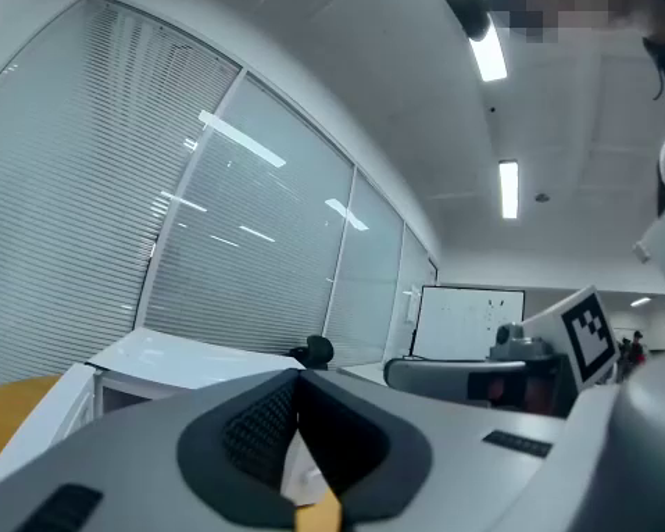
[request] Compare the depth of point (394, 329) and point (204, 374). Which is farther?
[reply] It's point (394, 329).
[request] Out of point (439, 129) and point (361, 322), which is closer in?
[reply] Point (361, 322) is closer to the camera.
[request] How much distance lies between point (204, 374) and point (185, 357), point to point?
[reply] Just about 0.08m.
